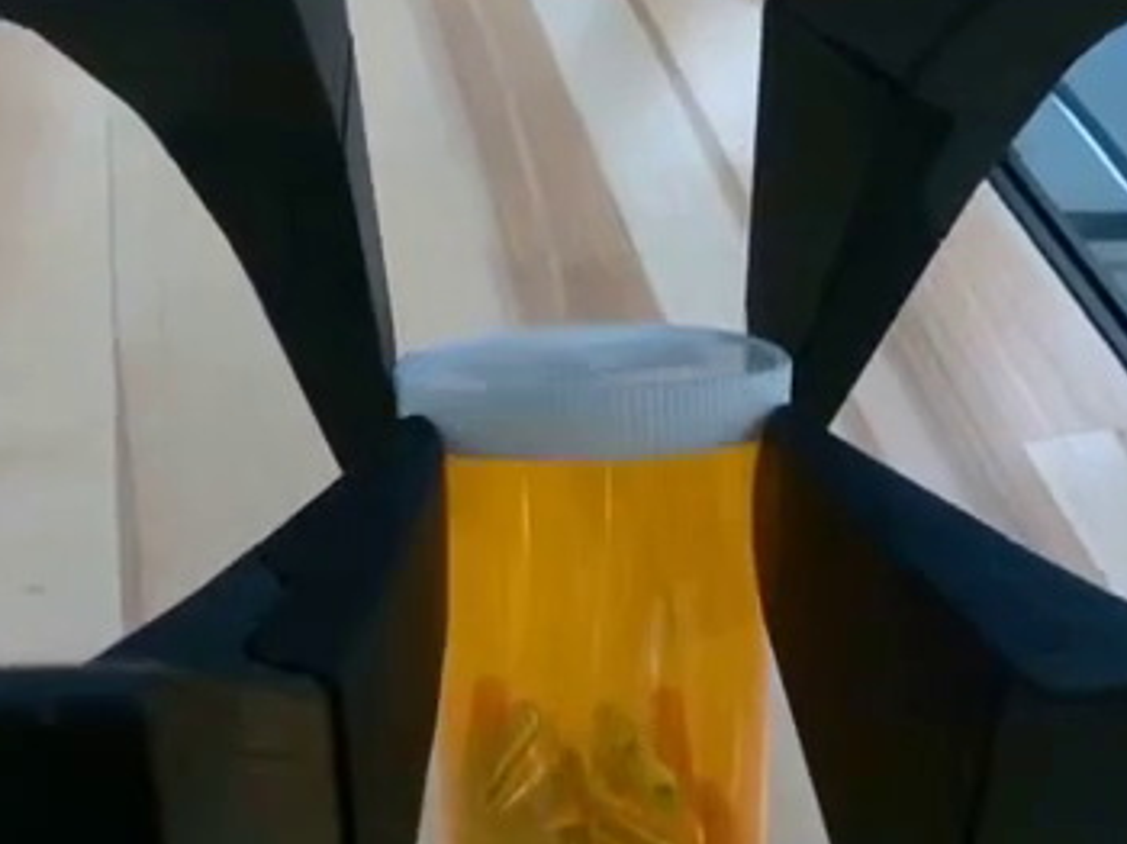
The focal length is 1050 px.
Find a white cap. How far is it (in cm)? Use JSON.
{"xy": [568, 391], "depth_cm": 10.3}
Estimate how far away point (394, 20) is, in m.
0.323
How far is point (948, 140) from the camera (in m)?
0.100
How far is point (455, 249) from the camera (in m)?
0.266
